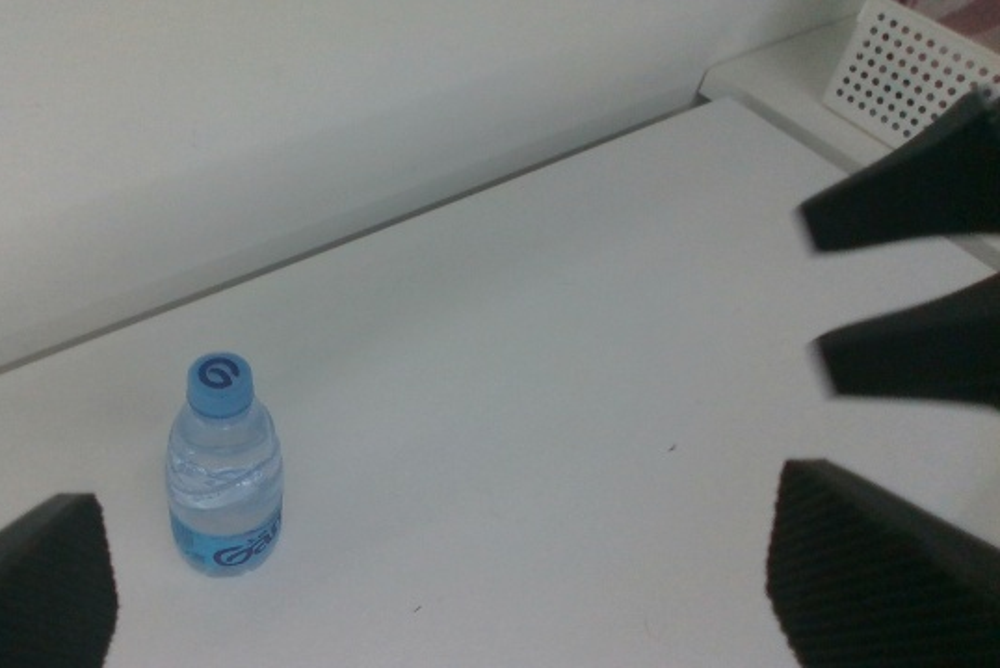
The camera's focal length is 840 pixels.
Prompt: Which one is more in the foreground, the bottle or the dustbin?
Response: The bottle.

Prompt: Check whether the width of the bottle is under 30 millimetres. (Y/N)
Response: N.

